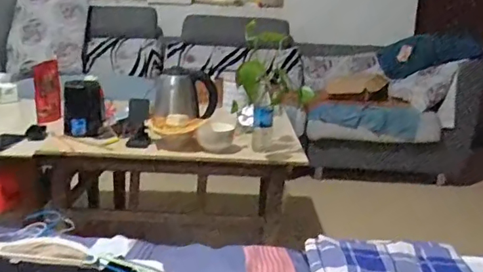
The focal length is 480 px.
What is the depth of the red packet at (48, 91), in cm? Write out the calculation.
Endpoints: (45, 61), (50, 122)
Actual size: about 22.8 cm
Size in pixels = sqrt((50 - 45)^2 + (122 - 61)^2) = 61 px
Depth = focal length * actual size / size in pixels = 480 * 22.8 / 61 = 179.4 cm
